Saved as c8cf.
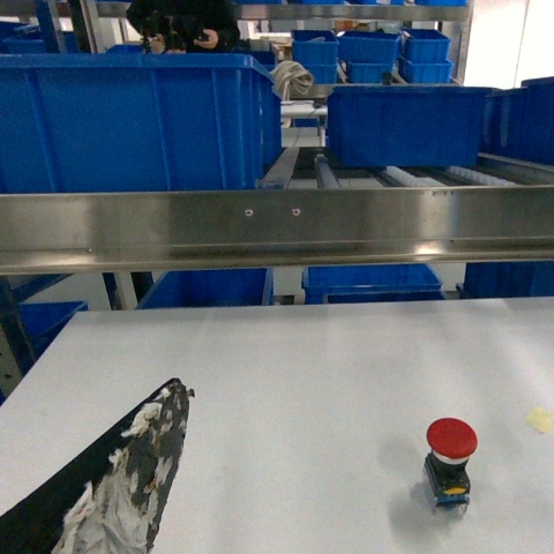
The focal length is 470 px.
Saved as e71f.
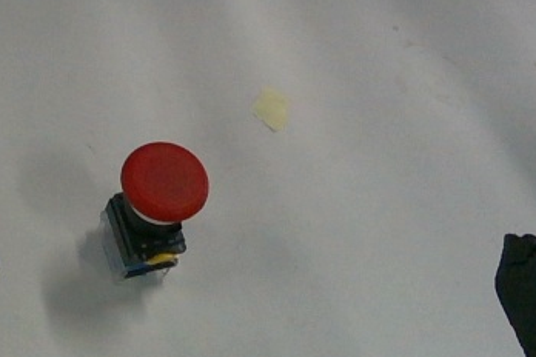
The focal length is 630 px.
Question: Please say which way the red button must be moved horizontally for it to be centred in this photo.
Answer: right

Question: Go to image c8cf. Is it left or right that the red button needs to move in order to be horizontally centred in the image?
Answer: left

